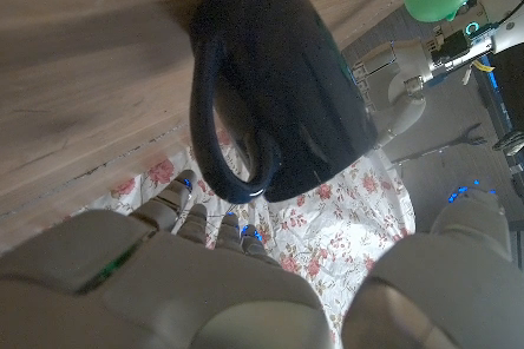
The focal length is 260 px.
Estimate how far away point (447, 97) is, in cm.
153.8
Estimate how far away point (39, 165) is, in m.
0.200
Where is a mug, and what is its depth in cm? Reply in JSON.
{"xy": [273, 78], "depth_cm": 12.9}
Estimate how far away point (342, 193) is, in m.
0.952
